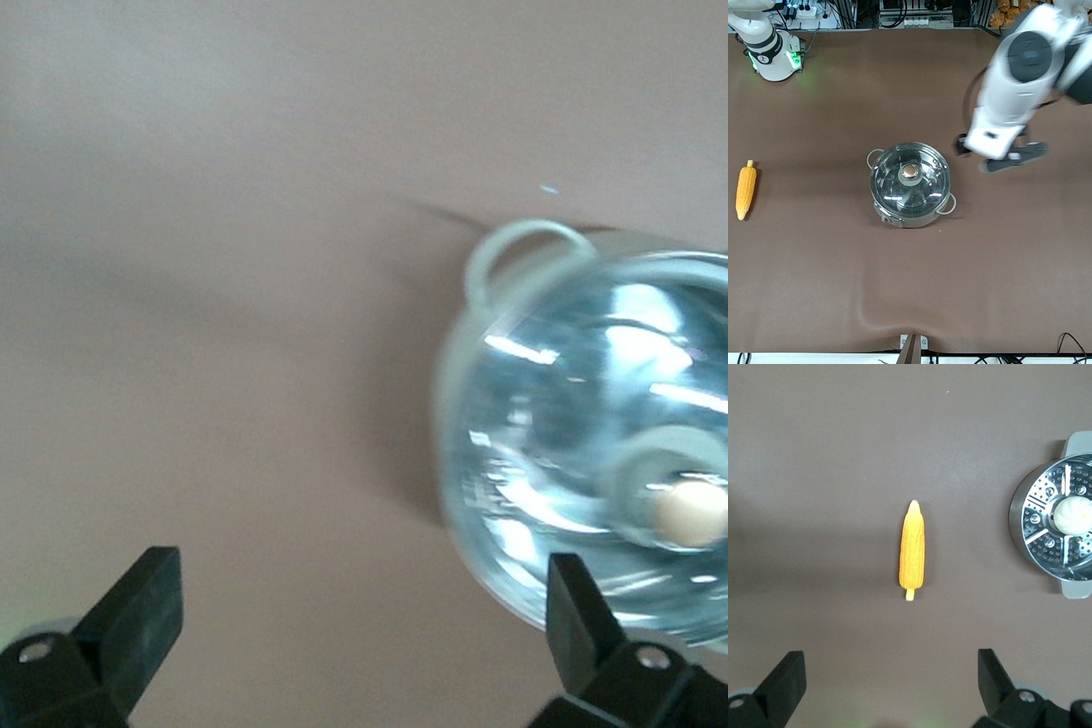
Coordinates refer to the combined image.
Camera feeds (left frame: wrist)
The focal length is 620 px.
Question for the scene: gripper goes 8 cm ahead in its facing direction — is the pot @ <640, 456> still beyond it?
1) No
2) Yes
2

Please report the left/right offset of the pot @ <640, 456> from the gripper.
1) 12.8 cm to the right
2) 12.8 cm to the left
1

